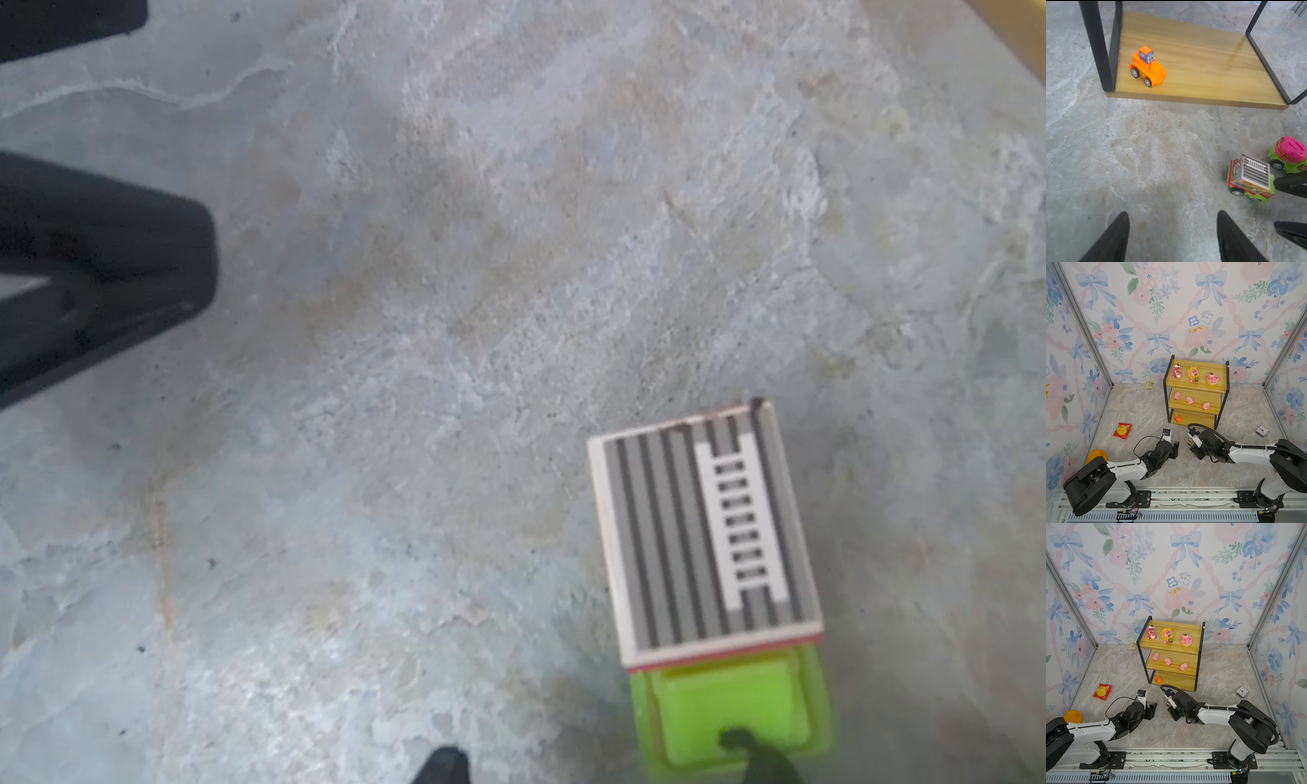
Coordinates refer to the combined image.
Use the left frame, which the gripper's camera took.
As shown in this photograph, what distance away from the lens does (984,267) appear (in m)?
0.12

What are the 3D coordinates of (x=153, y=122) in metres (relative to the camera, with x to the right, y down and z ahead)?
(-0.082, -0.057, 0.171)

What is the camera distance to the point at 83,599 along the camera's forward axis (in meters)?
0.15

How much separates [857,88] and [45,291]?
14.1 centimetres

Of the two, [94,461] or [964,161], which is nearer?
[964,161]

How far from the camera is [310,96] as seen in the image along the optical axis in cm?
16.5

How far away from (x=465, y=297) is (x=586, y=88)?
0.05 meters

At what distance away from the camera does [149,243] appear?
0.277 ft

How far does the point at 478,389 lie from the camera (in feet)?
0.46

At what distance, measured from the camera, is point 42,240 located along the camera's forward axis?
80 mm

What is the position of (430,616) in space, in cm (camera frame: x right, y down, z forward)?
(-1.6, 3.8, 13.3)

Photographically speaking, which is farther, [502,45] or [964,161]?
[502,45]

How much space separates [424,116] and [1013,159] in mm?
122

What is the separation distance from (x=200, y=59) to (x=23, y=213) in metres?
0.12

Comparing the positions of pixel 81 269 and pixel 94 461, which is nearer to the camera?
pixel 81 269

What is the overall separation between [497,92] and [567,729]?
121 mm

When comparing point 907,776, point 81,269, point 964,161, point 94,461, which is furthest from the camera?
point 94,461

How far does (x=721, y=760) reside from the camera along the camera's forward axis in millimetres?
94

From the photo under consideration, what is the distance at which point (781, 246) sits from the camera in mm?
135

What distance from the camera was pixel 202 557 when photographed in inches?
5.69

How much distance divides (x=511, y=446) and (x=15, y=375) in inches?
2.94

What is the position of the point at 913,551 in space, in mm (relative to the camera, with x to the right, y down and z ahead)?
(69, 26, 117)

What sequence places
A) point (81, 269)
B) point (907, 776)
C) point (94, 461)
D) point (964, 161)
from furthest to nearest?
point (94, 461) → point (964, 161) → point (907, 776) → point (81, 269)
